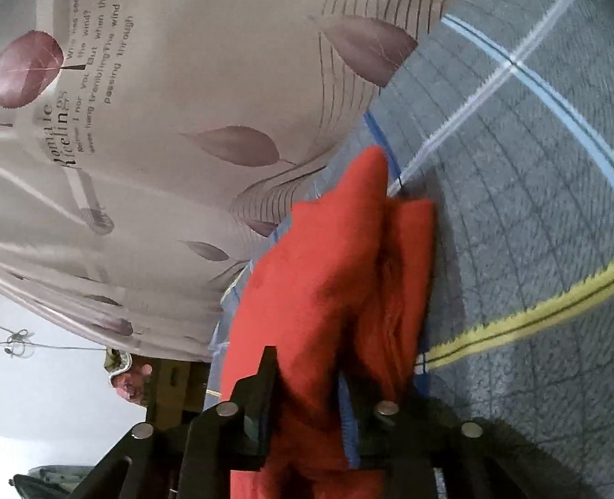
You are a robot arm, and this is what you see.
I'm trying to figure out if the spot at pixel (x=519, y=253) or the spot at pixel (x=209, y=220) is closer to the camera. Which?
the spot at pixel (x=519, y=253)
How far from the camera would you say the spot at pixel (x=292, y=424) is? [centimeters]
9.3 cm
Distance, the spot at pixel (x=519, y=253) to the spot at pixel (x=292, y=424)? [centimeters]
10.5 cm
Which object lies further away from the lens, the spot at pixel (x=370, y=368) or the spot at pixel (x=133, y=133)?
the spot at pixel (x=133, y=133)
